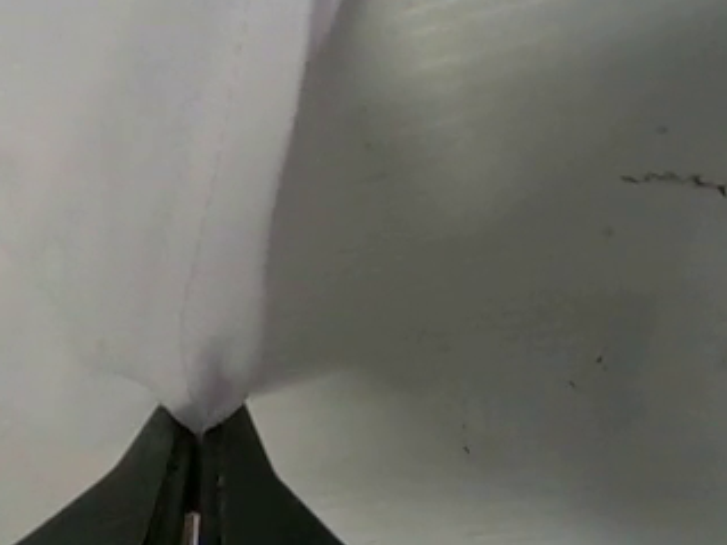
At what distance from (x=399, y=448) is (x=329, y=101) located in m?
0.08

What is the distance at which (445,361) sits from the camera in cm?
17.1

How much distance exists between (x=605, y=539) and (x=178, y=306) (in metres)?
0.10

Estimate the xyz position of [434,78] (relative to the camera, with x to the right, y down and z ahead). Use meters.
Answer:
(0.010, -0.030, 0.140)

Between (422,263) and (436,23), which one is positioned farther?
(422,263)

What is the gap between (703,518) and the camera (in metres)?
0.18

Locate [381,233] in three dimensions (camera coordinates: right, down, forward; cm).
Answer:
(0.3, -0.7, 15.8)

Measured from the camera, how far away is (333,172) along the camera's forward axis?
0.500 ft

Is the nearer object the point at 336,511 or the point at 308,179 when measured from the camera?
the point at 308,179

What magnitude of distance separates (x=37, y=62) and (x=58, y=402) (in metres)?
0.08

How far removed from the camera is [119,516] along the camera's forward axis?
87mm

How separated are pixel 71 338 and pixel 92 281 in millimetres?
18

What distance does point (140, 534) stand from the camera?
83 millimetres

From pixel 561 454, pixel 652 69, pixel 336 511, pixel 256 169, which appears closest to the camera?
pixel 652 69

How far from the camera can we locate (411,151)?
148 mm

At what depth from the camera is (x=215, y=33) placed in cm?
14.2

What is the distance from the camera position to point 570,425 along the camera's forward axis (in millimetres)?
174

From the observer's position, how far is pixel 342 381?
0.588ft

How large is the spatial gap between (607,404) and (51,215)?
0.11m

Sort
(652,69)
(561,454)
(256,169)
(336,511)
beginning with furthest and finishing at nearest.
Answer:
(336,511) → (561,454) → (256,169) → (652,69)

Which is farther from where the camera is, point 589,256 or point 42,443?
point 42,443

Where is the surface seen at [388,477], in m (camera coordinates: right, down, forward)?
(0.005, 0.044, 0.192)

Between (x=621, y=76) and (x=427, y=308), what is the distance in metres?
0.05
